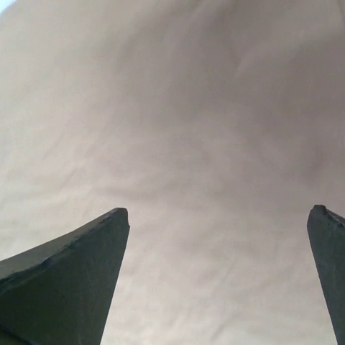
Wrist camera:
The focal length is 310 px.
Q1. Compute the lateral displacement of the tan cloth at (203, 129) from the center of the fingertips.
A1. 8 mm left

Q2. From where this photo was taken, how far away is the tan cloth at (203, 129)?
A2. 182 mm

